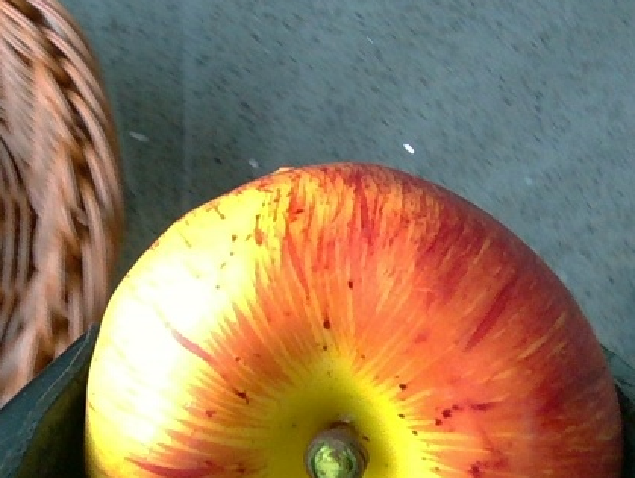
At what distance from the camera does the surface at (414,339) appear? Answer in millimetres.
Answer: 68 millimetres
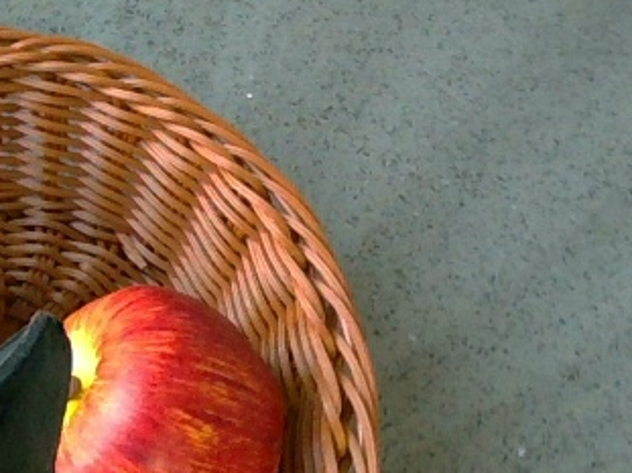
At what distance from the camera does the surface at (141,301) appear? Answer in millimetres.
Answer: 217 millimetres
